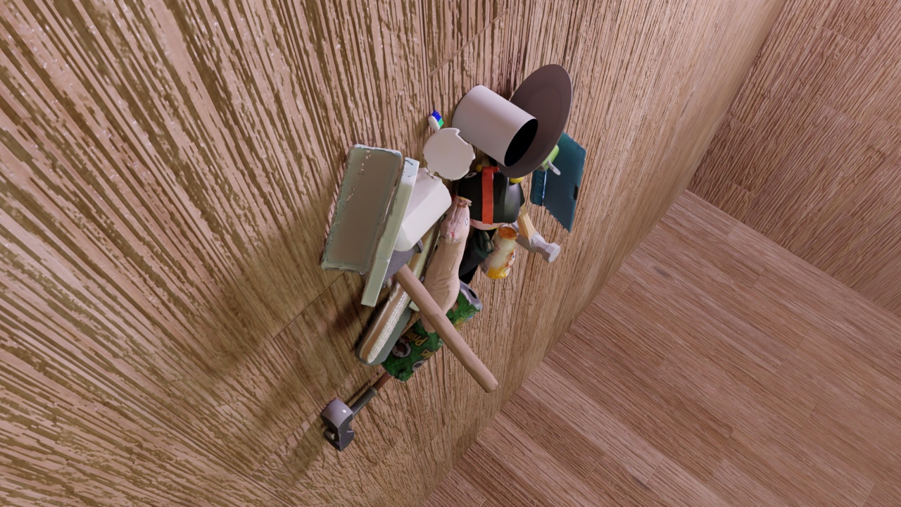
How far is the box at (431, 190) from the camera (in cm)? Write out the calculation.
Edges: (446, 128), (410, 249)
Physical size parallel to the image plane ≈ 17.3 cm
Size in the image = √((446 - 410)² + (249 - 128)²) = 126 px
Focal length ≈ 650 px
Distance = focal length × physical size / size in the image = 650 × 17.3 / 126 = 89.2 cm
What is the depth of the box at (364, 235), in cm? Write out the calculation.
Edges: (401, 152), (361, 304)
Physical size parallel to the image plane ≈ 19.6 cm
Size in the image = √((401 - 361)² + (304 - 152)²) = 157 px
Distance = focal length × physical size / size in the image = 650 × 19.6 / 157 = 81.1 cm
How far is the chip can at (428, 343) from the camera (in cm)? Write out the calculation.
Edges: (387, 373), (473, 291)
Physical size parallel to the image plane ≈ 22.7 cm
Size in the image = √((473 - 387)² + (373 - 291)²) = 119 px
Distance = focal length × physical size / size in the image = 650 × 22.7 / 119 = 124.0 cm
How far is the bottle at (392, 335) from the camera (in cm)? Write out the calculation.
Edges: (356, 357), (411, 311)
Physical size parallel to the image plane ≈ 12.6 cm
Size in the image = √((411 - 356)² + (357 - 311)²) = 72 px
Distance = focal length × physical size / size in the image = 650 × 12.6 / 72 = 113.8 cm
